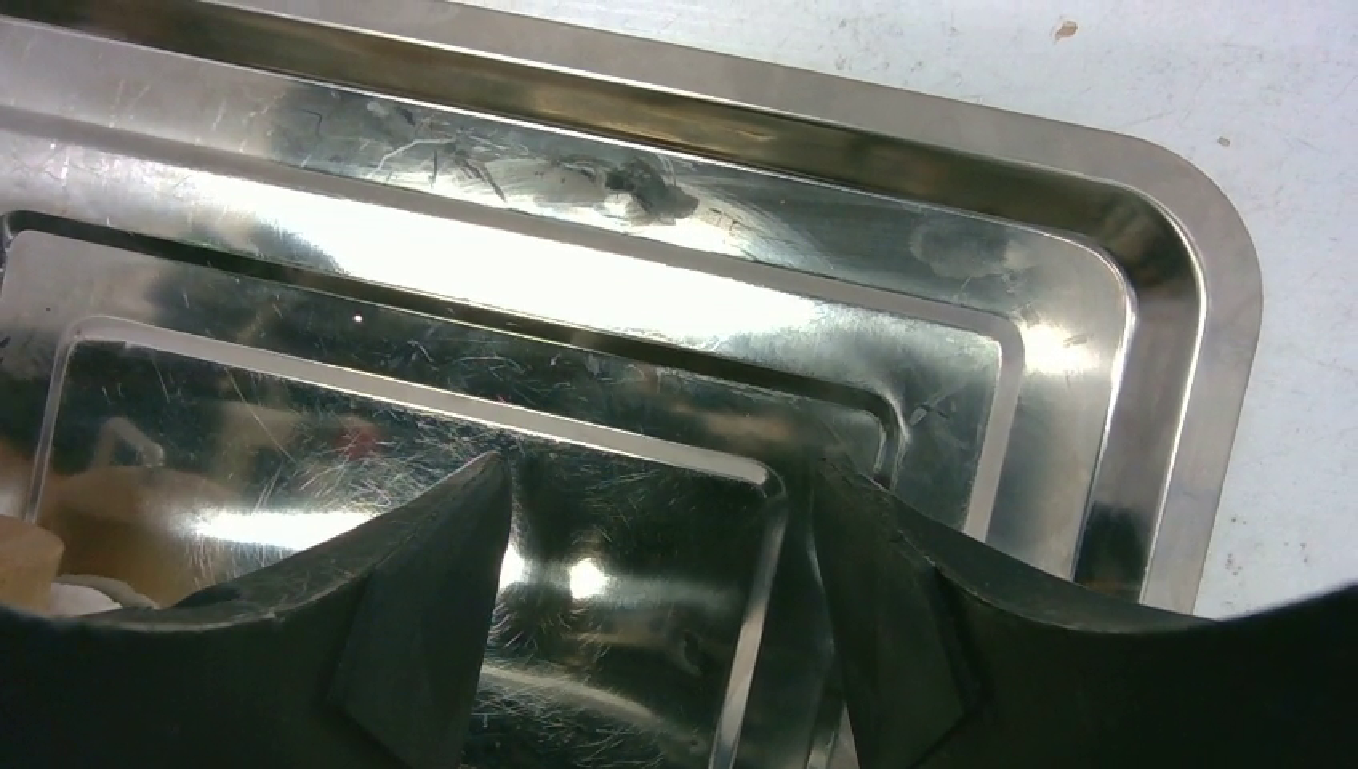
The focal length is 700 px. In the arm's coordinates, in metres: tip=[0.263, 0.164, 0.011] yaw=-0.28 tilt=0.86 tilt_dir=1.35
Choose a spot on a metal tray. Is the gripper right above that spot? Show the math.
Metal tray: pixel (407, 231)
Going straight down, the gripper lands at: (660, 467)
Error right in the image ≈ -0.057 m
Error up in the image ≈ 0.052 m
Image right, in the arm's axes = (cos(yaw), sin(yaw)) = (cos(-0.28), sin(-0.28)) = (0.961, -0.276)
Image up, in the arm's axes = (-sin(yaw), cos(yaw)) = (0.276, 0.961)
Move = error right × image right + error up × image up = -0.057 × (0.961, -0.276) + 0.052 × (0.276, 0.961) = (-0.040, 0.066) m
Target = tip + move = (0.263, 0.164) + (-0.040, 0.066) = (0.223, 0.230) m
Distance to move = √((-0.040)² + 0.066²) = 0.077 m
Lined up (within 0.02 m)? 0.077 ≥ 0.02, so no
